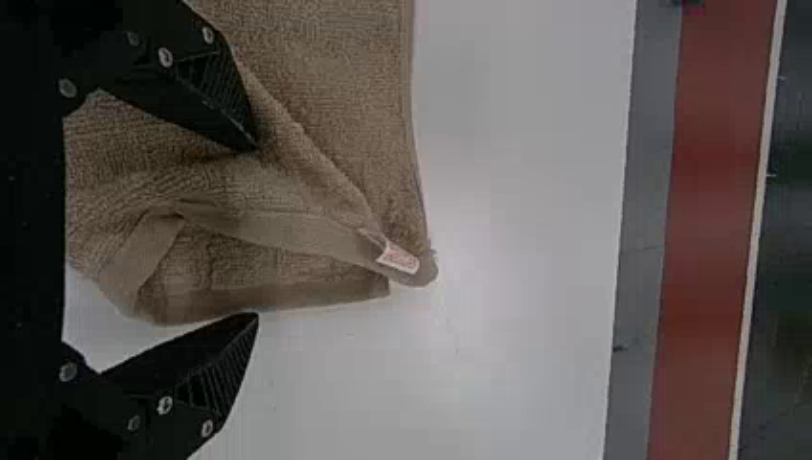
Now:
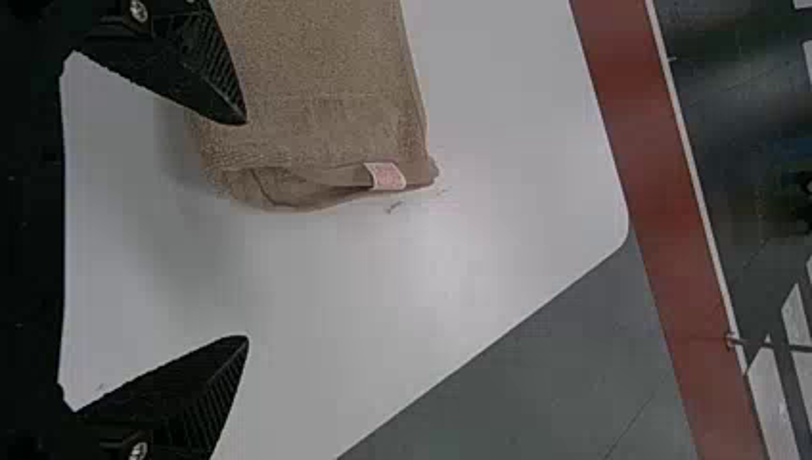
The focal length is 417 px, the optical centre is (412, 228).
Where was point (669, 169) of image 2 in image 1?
[721, 291]
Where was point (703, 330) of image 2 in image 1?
out of view
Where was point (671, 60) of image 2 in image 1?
[769, 175]
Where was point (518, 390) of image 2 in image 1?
out of view
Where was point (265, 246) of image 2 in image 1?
out of view
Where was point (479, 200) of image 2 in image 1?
[350, 440]
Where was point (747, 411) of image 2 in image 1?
out of view
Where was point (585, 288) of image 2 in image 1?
hidden
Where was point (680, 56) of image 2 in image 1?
[783, 174]
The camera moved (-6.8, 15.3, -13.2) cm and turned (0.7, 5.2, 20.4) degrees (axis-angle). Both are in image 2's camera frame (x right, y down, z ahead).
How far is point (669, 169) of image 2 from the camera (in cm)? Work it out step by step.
In image 1: (721, 291)
Lens distortion: small
Corrected for the turn = (721, 291) rotated by (-0.7, -5.2, -20.4) degrees = (670, 194)
Parallax in y = 194 − 169 = 25 px
Pixels from centre = 194 − 228 = -34 px
Depth = (focal length × move down − pixels from centre × move ahead) / parallax = (417 × 15.3 − (-34) × (-13.2)) / 25 = (6380.1 − 448.8) / 25 = 5931.3 / 25 = 237.3 cm
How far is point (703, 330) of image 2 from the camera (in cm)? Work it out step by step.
In image 1: out of view, so can't triangulate
Depth ≈ 244.1 cm
